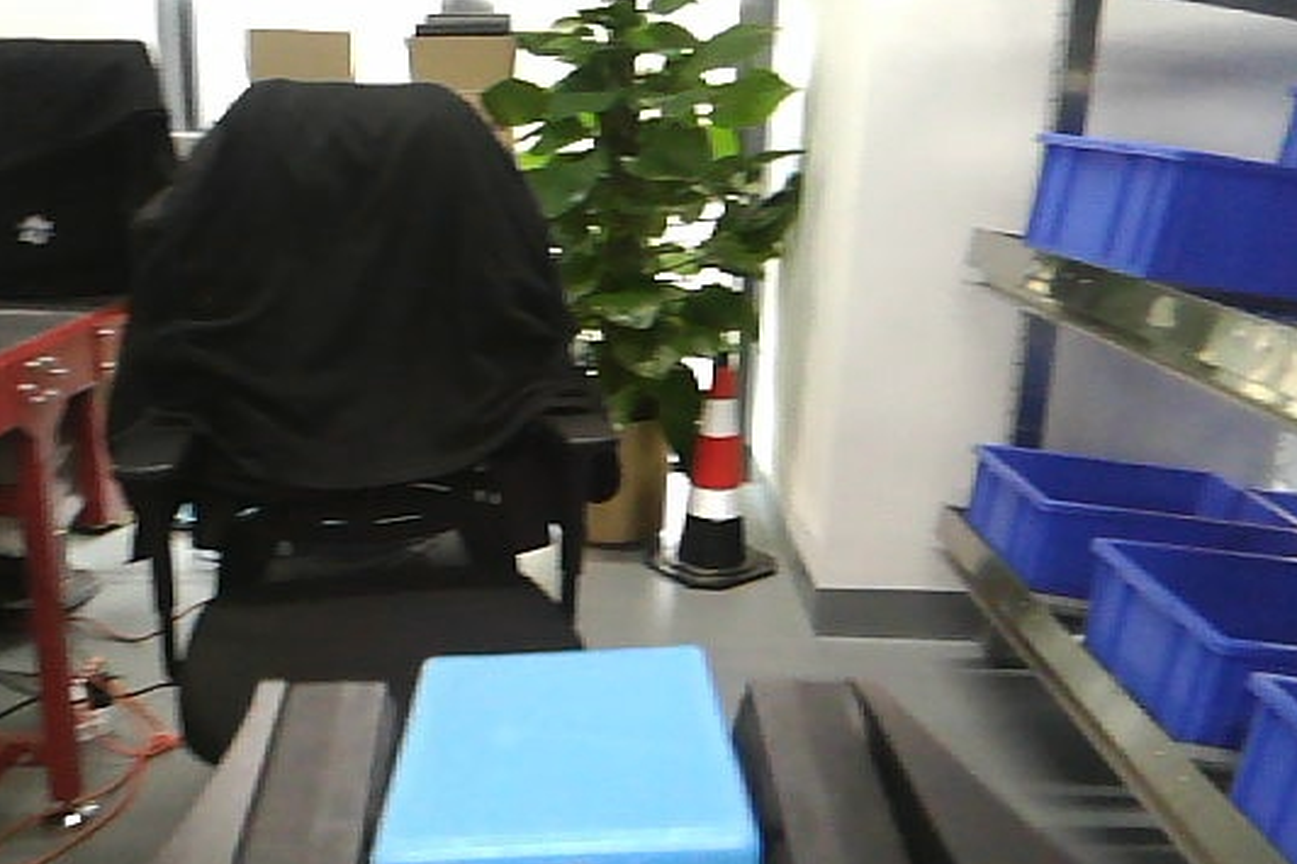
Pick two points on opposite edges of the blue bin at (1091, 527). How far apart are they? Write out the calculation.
True span ≈ 54.1 cm
Endpoints: (969, 512), (1292, 554)
Span in pixels = sqrt((1292 - 969)^2 + (554 - 512)^2) = 326 px
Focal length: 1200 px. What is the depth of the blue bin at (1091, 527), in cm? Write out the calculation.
Distance from the camera = focal length * true span / span in pixels = 1200 * 54.1 / 326 = 199.1 cm
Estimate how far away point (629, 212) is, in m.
2.61
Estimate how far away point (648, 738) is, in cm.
9.8
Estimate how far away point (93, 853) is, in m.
1.83
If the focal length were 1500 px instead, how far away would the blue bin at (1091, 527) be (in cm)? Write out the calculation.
Distance from the camera = focal length * true span / span in pixels = 1500 * 54.1 / 326 = 248.9 cm
